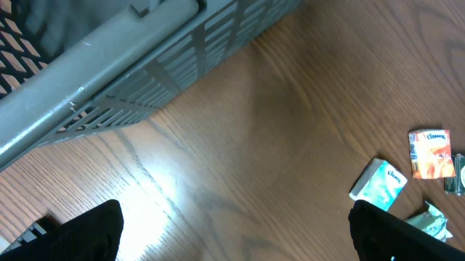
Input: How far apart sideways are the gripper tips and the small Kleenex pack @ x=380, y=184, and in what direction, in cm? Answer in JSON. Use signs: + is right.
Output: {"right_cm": 21.6}
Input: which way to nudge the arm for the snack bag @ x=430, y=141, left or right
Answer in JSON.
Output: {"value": "right"}
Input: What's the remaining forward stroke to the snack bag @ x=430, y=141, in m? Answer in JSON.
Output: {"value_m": 0.241}
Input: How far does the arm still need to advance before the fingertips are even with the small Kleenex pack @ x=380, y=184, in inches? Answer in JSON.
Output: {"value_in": 8.1}
